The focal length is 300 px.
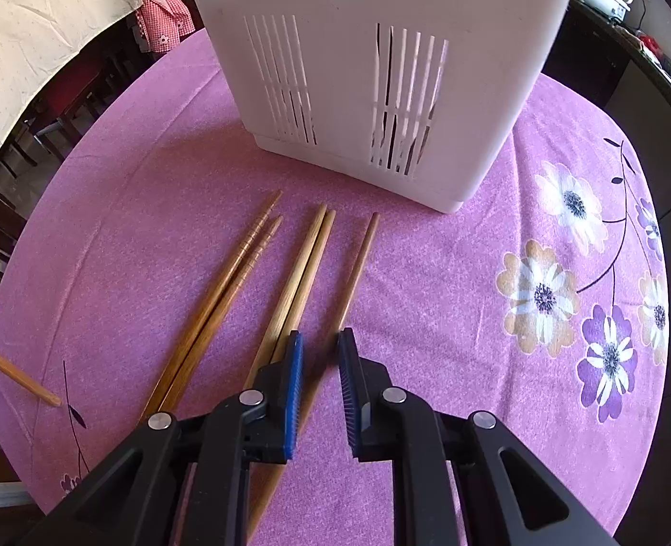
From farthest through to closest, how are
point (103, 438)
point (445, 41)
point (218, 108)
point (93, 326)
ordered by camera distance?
point (218, 108), point (93, 326), point (103, 438), point (445, 41)

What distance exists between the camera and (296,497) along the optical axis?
10.5 cm

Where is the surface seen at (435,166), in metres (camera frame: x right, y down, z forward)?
(0.046, -0.047, 0.121)

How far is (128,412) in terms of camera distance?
11.8 cm

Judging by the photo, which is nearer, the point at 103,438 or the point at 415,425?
the point at 415,425

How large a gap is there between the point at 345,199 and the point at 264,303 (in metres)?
0.070

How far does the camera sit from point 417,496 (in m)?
0.046

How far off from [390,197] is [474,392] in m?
0.110

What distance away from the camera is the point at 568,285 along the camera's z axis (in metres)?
0.134

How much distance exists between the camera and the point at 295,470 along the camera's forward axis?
0.110 metres

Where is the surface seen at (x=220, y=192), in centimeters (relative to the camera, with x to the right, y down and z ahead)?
(-6.9, -4.8, 16.4)

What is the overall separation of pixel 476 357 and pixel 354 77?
132 mm

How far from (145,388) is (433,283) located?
0.159 metres

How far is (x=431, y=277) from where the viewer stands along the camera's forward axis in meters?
0.140

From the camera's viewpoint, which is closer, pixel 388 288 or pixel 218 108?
pixel 388 288

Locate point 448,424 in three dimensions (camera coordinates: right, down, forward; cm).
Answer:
(3.4, 4.5, 7.5)

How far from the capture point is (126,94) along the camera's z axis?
0.754 ft

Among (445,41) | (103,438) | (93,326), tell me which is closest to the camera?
(445,41)

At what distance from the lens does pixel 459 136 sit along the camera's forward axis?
9.9 cm

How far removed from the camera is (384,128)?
11.6cm

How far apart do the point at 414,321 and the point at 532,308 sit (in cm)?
6.9

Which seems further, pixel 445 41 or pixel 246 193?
pixel 246 193

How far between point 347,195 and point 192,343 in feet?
0.369
